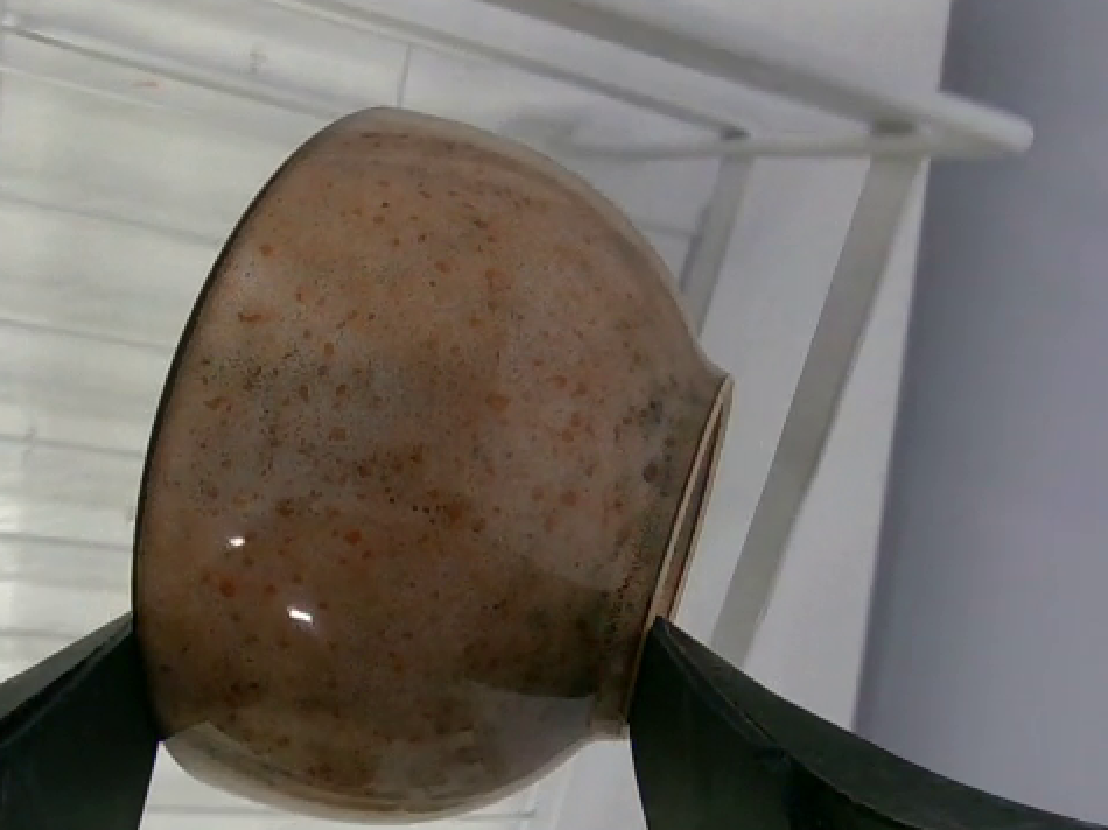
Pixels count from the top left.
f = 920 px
Operator: I need the width of the tan bowl at pixel column 442, row 420.
Robot: 0.076 m
Operator: the depth at the tan bowl at pixel column 442, row 420?
Robot: 0.117 m
